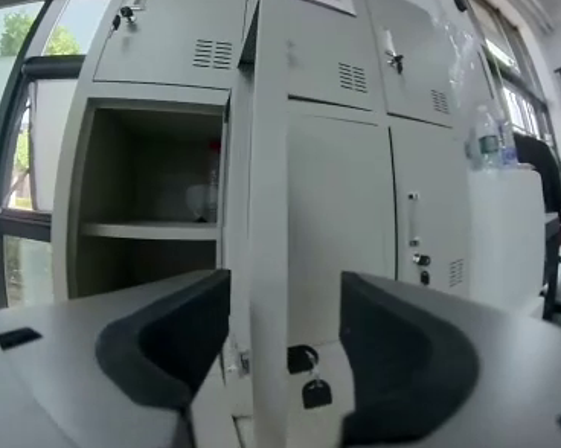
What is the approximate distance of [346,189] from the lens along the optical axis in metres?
0.406

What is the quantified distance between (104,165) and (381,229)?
1.838ft

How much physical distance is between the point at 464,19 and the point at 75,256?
9.251ft

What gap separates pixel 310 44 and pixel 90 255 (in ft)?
1.945

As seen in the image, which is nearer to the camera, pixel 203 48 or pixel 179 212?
pixel 203 48

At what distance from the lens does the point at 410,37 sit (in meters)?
0.445

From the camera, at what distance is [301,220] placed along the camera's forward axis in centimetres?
38.5

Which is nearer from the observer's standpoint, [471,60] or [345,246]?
[345,246]

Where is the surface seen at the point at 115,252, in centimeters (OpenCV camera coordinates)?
(-39.8, 8.7, 50.6)

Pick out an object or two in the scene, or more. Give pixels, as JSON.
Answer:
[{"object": "small key", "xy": [314, 392]}]

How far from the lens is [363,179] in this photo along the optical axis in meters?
0.415

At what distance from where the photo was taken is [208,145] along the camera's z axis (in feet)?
2.100

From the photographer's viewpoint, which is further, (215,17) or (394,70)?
(394,70)

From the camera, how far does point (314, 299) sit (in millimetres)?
401

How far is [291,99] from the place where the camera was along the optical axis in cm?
36.8

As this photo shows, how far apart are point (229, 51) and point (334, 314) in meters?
0.513

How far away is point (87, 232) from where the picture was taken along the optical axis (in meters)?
0.331

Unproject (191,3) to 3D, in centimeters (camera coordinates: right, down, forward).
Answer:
(-18.1, -41.4, 29.6)
